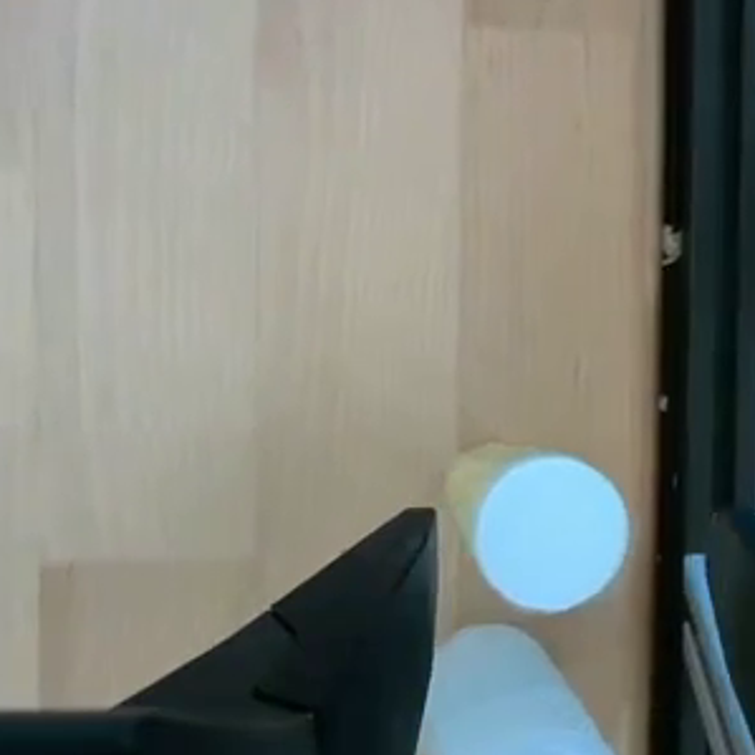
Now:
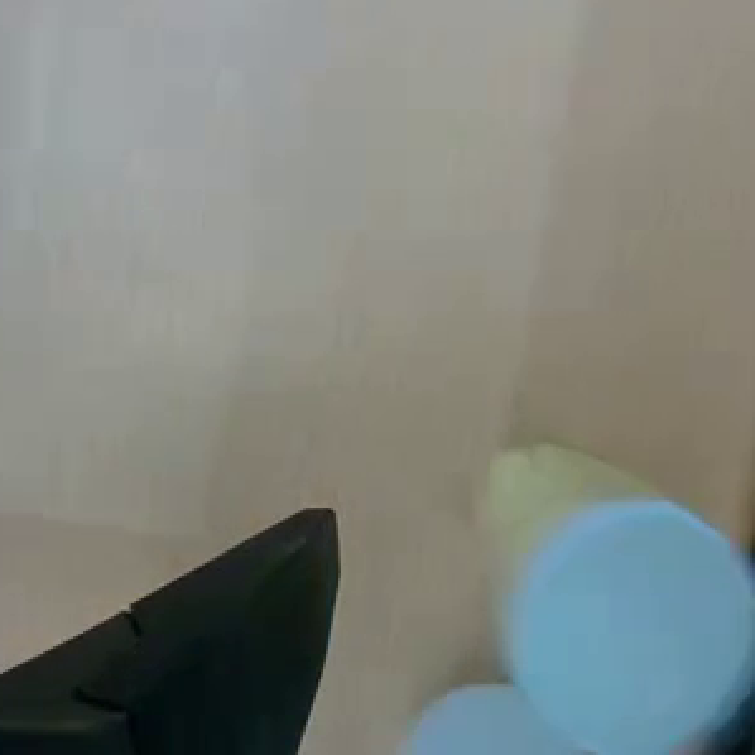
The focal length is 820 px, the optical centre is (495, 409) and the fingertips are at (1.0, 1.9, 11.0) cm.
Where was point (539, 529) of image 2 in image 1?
[480, 493]
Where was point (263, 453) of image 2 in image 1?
[290, 487]
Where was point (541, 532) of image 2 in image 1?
[481, 495]
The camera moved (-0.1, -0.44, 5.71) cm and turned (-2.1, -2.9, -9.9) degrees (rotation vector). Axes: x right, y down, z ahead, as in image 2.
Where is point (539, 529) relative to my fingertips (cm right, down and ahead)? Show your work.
In image 1: (480, 493)
Lens distortion: small
Without the rotation = (480, 493) rotated by (2.1, 2.9, 9.9) degrees = (510, 463)
Shift in y = 463 − 529 = -66 px
Pixels from centre = 463 − 409 = 54 px
Depth = (focal length × move down − pixels from centre × move ahead) / shift = (820 × (-0.44) − 54 × 5.71) / (-66) = (-360.8 − 308.34) / (-66) = -669.14 / (-66) = 10.1 cm
Right of the camera = (x − centre x) × depth / focal length = (539 − 495) × 10.1 / 820 = 0.5 cm
Down from the camera = (y − centre y) × depth / focal length = (529 − 409) × 10.1 / 820 = 1.5 cm
From the fingertips = (right, down, depth) − fingertips = (0.5, 1.5, 10.1) − (1.0, 1.9, 11.0) = (-0.5, -0.4, -0.9) cm
Would closing now pinch that exact spot? yes
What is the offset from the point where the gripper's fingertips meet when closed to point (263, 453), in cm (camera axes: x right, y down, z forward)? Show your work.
In image 1: (290, 487)
Lens distortion: small
Without the rotation = (290, 487) rotated by (2.1, 2.9, 9.9) degrees = (326, 424)
Shift in x = 326 − 263 = 63 px
Pixels from centre = 326 − 495 = -169 px
Depth = (focal length × move right − pixels from centre × move ahead) / shift = (820 × (-0.1) − (-169) × 5.71) / 63 = (-82 − (-964.99)) / 63 = 882.99 / 63 = 14.0 cm
Right of the camera = (x − centre x) × depth / focal length = (263 − 495) × 14.0 / 820 = -4.0 cm
Down from the camera = (y − centre y) × depth / focal length = (453 − 409) × 14.0 / 820 = 0.8 cm
From the fingertips = (right, down, depth) − fingertips = (-4.0, 0.8, 14.0) − (1.0, 1.9, 11.0) = (-5.0, -1.1, 3.0) cm
Would closing now pinch that exact spot? no
